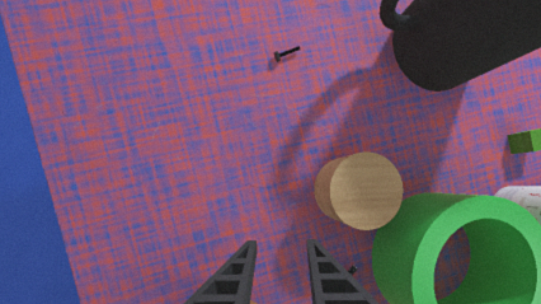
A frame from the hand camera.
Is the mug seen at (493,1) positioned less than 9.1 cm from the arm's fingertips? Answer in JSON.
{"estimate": false}
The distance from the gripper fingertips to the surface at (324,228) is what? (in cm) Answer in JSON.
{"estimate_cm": 7.2}
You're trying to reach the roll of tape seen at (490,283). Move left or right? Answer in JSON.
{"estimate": "right"}
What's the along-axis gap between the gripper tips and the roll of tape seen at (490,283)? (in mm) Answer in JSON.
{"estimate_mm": 39}
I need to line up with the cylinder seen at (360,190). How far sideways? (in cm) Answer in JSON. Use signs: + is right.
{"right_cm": 4.9}
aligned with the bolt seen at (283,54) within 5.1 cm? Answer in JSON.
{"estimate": false}
